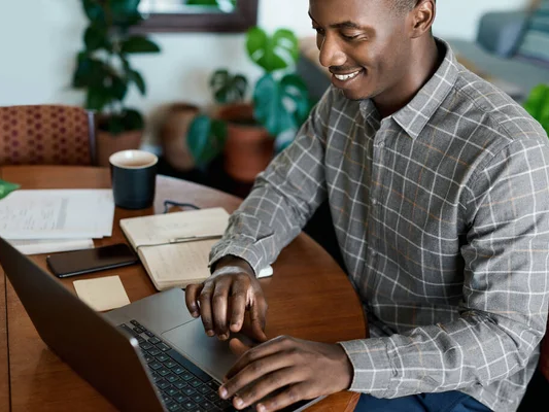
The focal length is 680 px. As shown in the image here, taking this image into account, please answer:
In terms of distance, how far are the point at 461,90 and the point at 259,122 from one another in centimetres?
221

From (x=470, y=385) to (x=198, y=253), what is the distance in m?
0.54

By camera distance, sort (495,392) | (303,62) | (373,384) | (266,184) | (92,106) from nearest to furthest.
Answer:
(373,384) < (495,392) < (266,184) < (92,106) < (303,62)

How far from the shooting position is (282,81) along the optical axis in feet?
10.2

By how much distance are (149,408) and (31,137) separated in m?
1.28

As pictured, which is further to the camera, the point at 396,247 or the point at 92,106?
the point at 92,106

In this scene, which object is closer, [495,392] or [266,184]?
[495,392]

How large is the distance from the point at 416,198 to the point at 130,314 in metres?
0.53

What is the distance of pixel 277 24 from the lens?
3.63m

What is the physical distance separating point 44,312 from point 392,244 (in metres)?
0.66

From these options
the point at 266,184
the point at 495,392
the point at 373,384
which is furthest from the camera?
the point at 266,184

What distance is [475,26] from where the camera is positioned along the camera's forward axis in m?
4.47

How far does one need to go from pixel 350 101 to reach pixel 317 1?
299 mm

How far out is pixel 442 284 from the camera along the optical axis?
1.21 m

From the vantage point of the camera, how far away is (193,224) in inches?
54.5

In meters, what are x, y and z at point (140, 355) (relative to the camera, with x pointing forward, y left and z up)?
(0.66, 0.13, -0.15)

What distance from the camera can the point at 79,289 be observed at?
1.13 m

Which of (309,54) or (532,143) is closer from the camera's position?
(532,143)

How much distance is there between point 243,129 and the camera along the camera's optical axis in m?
3.28

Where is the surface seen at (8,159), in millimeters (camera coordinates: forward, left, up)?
(1850, 732, 129)

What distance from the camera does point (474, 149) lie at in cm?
109

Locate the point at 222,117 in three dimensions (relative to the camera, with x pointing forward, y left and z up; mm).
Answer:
(3454, 264, 451)

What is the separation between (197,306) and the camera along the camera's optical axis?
106 cm
